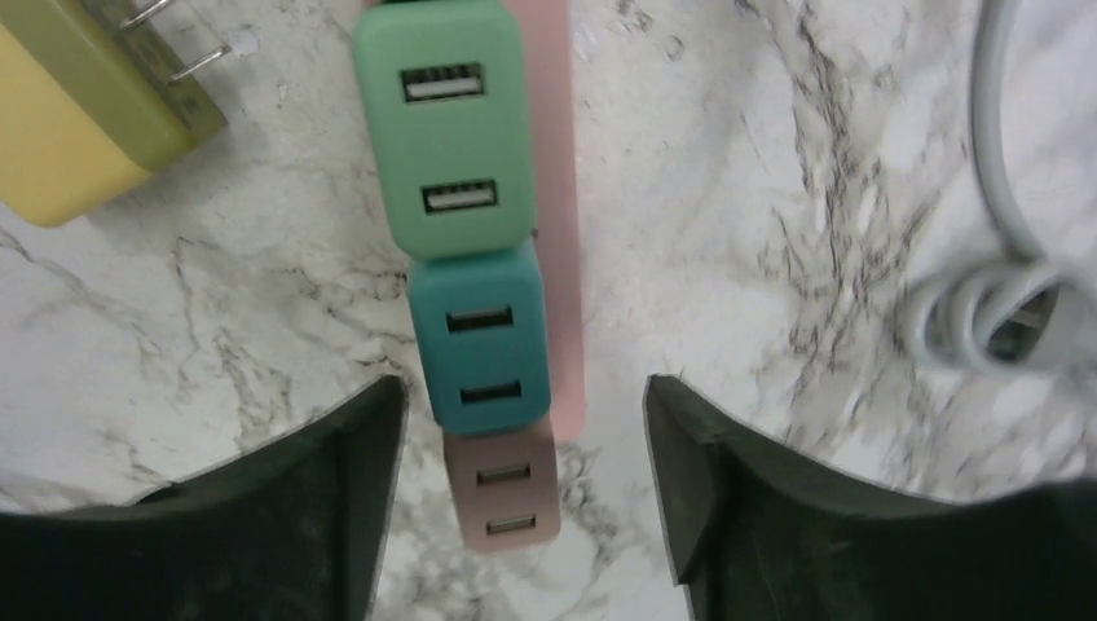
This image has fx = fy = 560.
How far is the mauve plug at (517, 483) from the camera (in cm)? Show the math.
Real size: about 2.4 cm
Endpoints: (453, 497), (556, 476)
Size in the image = sqrt((556 - 453)^2 + (497 - 476)^2) = 105 px
Depth = focal length * real size / size in the image = 560 * 2.4 / 105 = 12.8 cm
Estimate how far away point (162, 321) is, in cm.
17.2
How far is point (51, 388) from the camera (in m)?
0.176
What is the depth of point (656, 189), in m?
0.180
